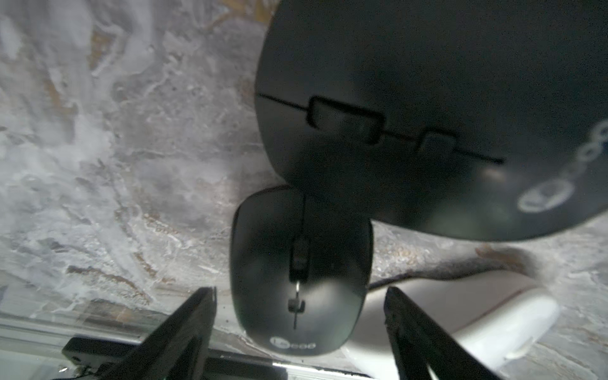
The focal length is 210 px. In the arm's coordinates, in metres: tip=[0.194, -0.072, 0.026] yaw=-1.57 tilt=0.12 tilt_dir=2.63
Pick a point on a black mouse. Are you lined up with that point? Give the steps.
Black mouse: at (301, 273)
Spot straight below the gripper: (300, 301)
Error right in the picture ≈ 0.001 m
Error up in the picture ≈ 0.026 m
Picture right, in the arm's axes = (cos(yaw), sin(yaw)) = (cos(-1.57), sin(-1.57)) = (0.001, -1.000)
Picture up, in the arm's axes = (-sin(yaw), cos(yaw)) = (1.000, 0.001)
Move = error right * picture right + error up * picture up = 0.001 * (0.001, -1.000) + 0.026 * (1.000, 0.001) = (0.026, -0.001) m
New position = tip + move = (0.194, -0.072) + (0.026, -0.001) = (0.220, -0.073) m
Distance to move = sqrt(0.026^2 + (-0.001)^2) = 0.026 m
Lined up (within 0.02 m)? 0.026 >= 0.02, so no
